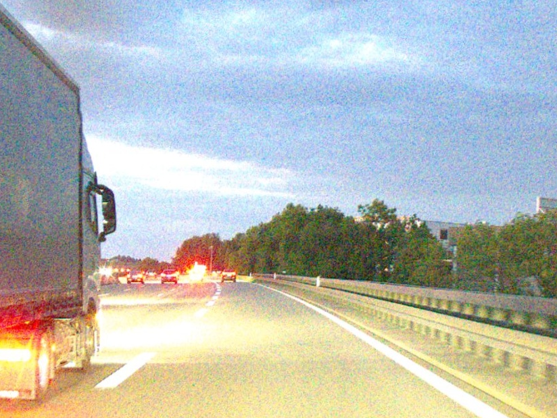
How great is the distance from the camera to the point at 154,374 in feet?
51.9

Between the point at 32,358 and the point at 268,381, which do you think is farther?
the point at 268,381

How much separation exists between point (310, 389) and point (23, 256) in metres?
4.12

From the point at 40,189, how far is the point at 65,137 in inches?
83.1

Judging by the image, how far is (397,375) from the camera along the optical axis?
15.5 m

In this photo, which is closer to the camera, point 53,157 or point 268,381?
point 53,157

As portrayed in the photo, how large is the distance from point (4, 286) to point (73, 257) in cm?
419

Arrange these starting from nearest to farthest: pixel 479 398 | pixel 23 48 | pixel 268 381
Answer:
pixel 23 48
pixel 479 398
pixel 268 381

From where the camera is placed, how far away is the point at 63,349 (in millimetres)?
14411

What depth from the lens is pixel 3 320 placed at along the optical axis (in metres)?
10.8

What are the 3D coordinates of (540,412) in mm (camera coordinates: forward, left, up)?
(11245, -2732, -2019)

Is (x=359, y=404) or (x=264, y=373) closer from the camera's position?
(x=359, y=404)

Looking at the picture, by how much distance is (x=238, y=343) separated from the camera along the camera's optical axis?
73.5 feet

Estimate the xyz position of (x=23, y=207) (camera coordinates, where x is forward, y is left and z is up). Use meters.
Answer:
(11.54, 2.68, 0.01)

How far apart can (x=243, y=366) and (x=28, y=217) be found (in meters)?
6.02

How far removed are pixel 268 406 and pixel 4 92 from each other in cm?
424

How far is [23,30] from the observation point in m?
11.8

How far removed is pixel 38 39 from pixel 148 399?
4.16 m

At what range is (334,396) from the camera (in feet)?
42.9

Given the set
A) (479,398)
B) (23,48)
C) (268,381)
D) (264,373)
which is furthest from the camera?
(264,373)

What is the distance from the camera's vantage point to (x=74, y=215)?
15136mm

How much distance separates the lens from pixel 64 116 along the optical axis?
1447cm

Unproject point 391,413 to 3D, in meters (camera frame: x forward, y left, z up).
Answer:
(11.30, -1.18, -2.04)
